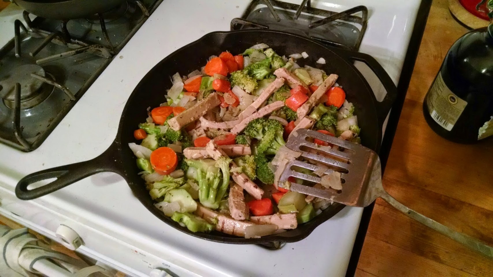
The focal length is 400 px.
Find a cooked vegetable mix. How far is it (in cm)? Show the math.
Pixel: (239, 141)
Opposite edges: (150, 196), (336, 82)
Size in pixels = √((336 - 150)² + (196 - 82)²) = 218 px
Actual size ≈ 28.8 cm
Depth = focal length · actual size / size in pixels = 400 · 28.8 / 218 = 52.8 cm
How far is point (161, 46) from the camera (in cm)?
63.9
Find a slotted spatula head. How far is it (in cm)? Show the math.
Pixel: (336, 160)
Opposite edges: (286, 145), (382, 188)
Size in pixels = √((382 - 286)² + (188 - 145)²) = 105 px
Actual size ≈ 12.1 cm
Depth = focal length · actual size / size in pixels = 400 · 12.1 / 105 = 46.1 cm
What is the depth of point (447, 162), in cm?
51.2
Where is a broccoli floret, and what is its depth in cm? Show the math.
Pixel: (211, 179)
Opposite edges: (210, 159), (213, 208)
Size in pixels = √((213 - 210)² + (208 - 159)²) = 49 px
Actual size ≈ 6.1 cm
Depth = focal length · actual size / size in pixels = 400 · 6.1 / 49 = 49.8 cm
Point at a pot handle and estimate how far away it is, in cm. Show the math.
Pixel: (69, 174)
Opposite edges: (15, 193), (118, 157)
Size in pixels = √((118 - 15)² + (193 - 157)²) = 109 px
Actual size ≈ 12.0 cm
Depth = focal length · actual size / size in pixels = 400 · 12.0 / 109 = 44.0 cm
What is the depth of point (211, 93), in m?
0.573
